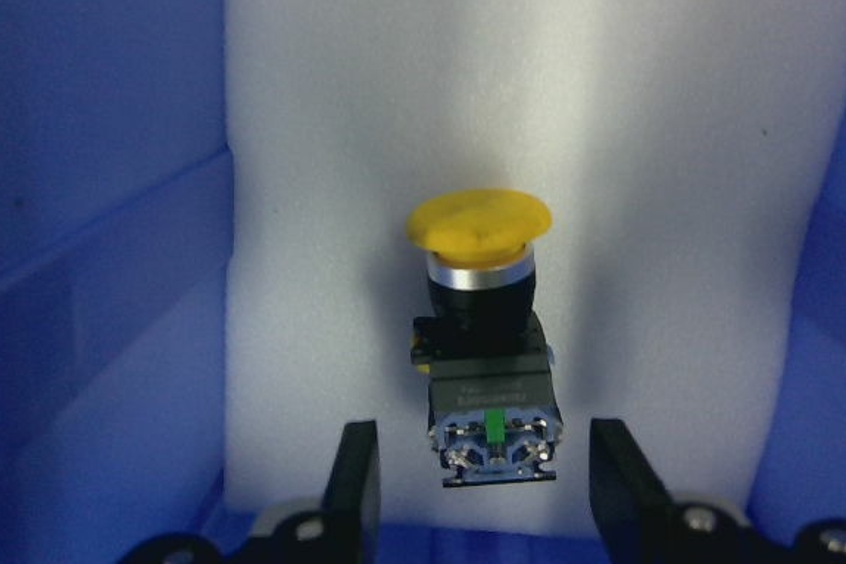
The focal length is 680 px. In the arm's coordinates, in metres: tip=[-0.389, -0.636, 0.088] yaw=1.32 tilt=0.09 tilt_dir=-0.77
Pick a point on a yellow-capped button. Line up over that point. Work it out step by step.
Yellow-capped button: at (480, 228)
Going straight down, the gripper lands at: (481, 411)
Offset right in the picture ≈ 0.000 m
Offset up in the picture ≈ 0.049 m
Picture right, in the arm's axes = (cos(yaw), sin(yaw)) = (cos(1.32), sin(1.32)) = (0.248, 0.969)
Picture up, in the arm's axes = (-sin(yaw), cos(yaw)) = (-0.969, 0.248)
Move = offset right * picture right + offset up * picture up = 0.000 * (0.248, 0.969) + 0.049 * (-0.969, 0.248) = (-0.047, 0.012) m
Target = tip + move = (-0.389, -0.636) + (-0.047, 0.012) = (-0.436, -0.624) m
Length of the move = sqrt((-0.047)^2 + 0.012^2) = 0.049 m
Already lined up (within 0.02 m)? 0.049 >= 0.02, so no
